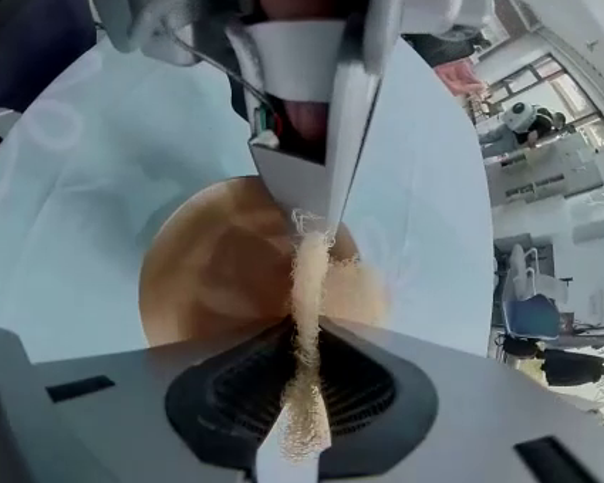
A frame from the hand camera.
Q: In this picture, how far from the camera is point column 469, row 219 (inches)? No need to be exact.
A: Point column 469, row 219 sits about 13 inches away.
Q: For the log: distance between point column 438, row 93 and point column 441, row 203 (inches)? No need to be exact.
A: Somewhere around 13 inches.
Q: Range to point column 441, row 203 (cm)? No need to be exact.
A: About 28 centimetres from the camera.
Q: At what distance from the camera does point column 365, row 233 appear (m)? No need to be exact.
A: Roughly 0.20 metres from the viewpoint.
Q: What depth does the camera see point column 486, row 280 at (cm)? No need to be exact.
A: I'd say 34 centimetres.
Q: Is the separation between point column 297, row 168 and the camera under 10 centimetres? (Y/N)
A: Y
